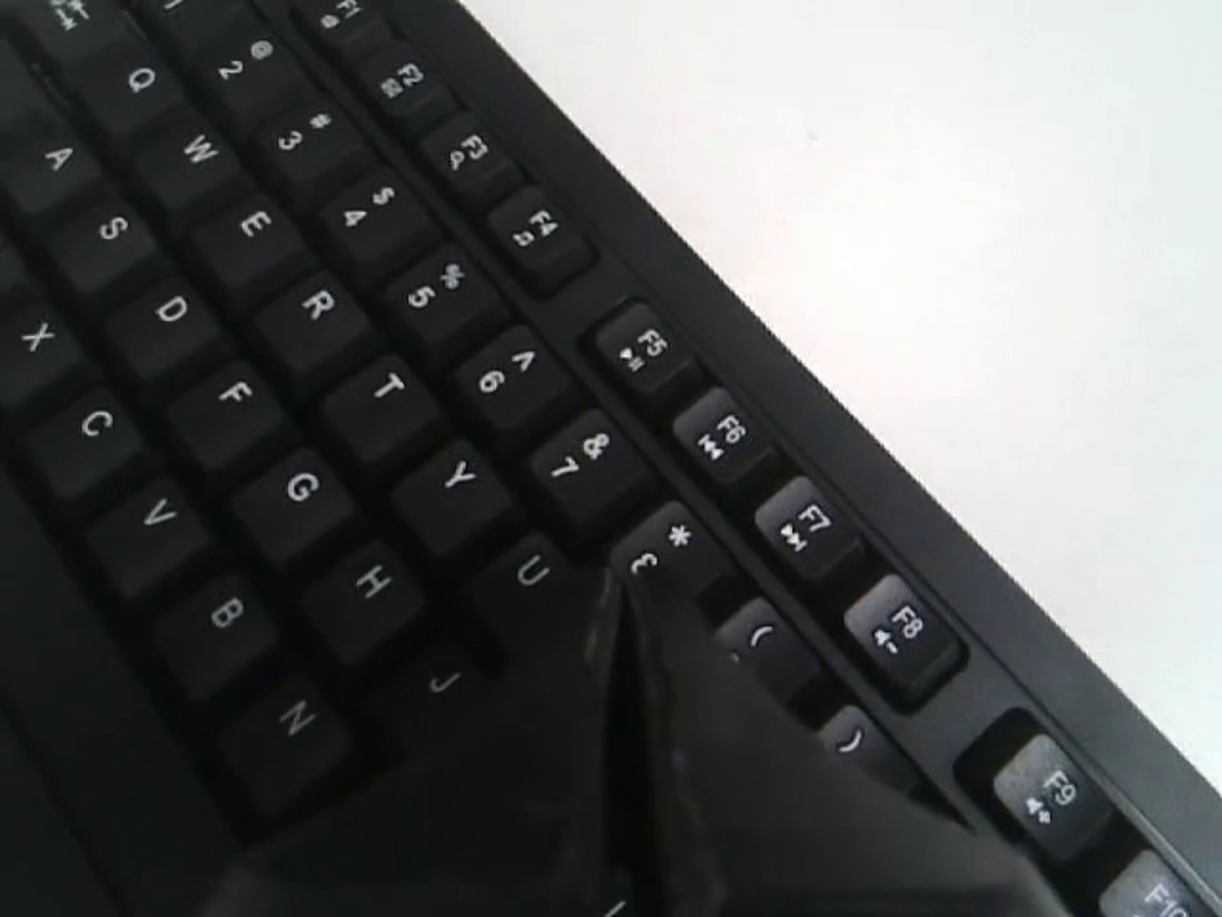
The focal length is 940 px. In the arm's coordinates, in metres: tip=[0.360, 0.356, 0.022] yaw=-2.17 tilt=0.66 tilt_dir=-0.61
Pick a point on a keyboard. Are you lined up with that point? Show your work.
Keyboard: at (363, 363)
Going straight down, the gripper lands at: (618, 688)
Gap right in the picture ~ -0.041 m
Gap up in the picture ~ 0.049 m
Picture right, in the arm's axes = (cos(yaw), sin(yaw)) = (cos(-2.17), sin(-2.17)) = (-0.564, -0.826)
Picture up, in the arm's axes = (-sin(yaw), cos(yaw)) = (0.826, -0.564)
Move = gap right * picture right + gap up * picture up = -0.041 * (-0.564, -0.826) + 0.049 * (0.826, -0.564) = (0.064, 0.006) m
Goal = tip + move = (0.360, 0.356) + (0.064, 0.006) = (0.424, 0.362) m
Length of the move = sqrt(0.064**2 + 0.006**2) = 0.064 m
Lined up (within 0.02 m)? 0.064 >= 0.02, so no
